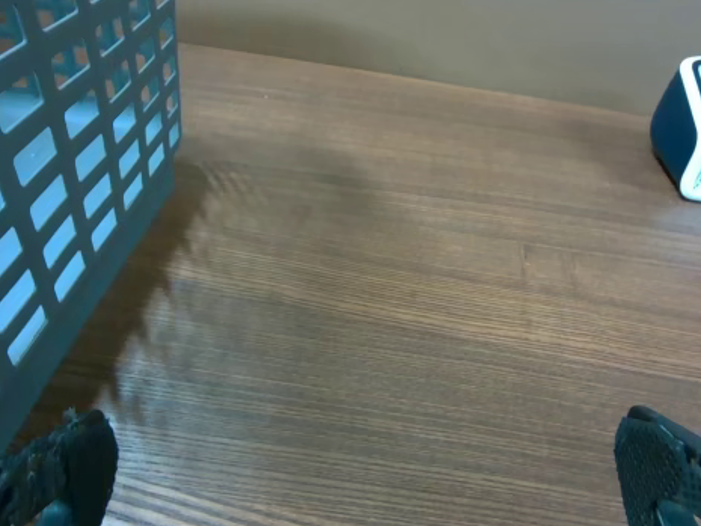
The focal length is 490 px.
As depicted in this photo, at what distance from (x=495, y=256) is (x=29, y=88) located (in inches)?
11.36

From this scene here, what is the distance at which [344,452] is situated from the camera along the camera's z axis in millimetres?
241

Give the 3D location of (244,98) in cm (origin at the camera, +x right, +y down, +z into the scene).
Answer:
(-10.8, -16.9, 50.6)

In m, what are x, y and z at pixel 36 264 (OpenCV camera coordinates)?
(-0.132, 0.001, 0.210)

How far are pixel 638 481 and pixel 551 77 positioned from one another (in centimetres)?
55.9

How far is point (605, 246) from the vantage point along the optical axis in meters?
0.37

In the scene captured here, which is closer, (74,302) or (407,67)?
(74,302)

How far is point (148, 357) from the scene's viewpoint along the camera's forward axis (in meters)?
0.27

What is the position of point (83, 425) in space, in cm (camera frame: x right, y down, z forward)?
(-4.6, 2.8, 8.5)

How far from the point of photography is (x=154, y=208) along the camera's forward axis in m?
0.35

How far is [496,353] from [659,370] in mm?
101

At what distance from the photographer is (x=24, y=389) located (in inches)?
9.00

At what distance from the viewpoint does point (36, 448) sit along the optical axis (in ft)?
0.25

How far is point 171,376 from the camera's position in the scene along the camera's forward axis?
267 millimetres

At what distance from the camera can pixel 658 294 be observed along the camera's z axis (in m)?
0.34

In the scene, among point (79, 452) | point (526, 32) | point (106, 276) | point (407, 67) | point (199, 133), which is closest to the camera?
point (79, 452)

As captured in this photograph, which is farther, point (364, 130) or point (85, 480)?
point (364, 130)

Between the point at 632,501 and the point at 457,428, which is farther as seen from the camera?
the point at 457,428

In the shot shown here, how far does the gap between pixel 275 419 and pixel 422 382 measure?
0.273 feet

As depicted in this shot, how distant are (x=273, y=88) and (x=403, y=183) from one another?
0.21 m

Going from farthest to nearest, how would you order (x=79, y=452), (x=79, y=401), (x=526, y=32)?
(x=526, y=32) → (x=79, y=401) → (x=79, y=452)

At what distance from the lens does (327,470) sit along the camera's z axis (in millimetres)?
234

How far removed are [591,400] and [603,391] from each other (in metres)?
0.01
